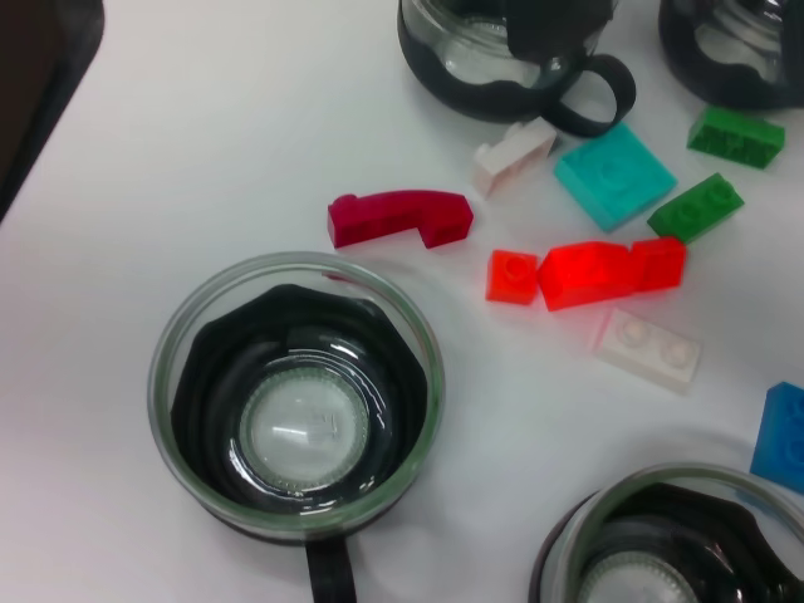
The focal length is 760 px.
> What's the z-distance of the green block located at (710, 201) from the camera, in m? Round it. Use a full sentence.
From the lens, the green block located at (710, 201) is about 0.27 m away.
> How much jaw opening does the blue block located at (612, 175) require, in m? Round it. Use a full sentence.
The blue block located at (612, 175) is approximately 0.03 m in width.
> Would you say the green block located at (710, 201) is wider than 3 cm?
nope
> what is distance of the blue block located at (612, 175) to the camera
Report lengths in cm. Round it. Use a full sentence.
From the viewpoint of this photo, the blue block located at (612, 175) is 27 cm away.
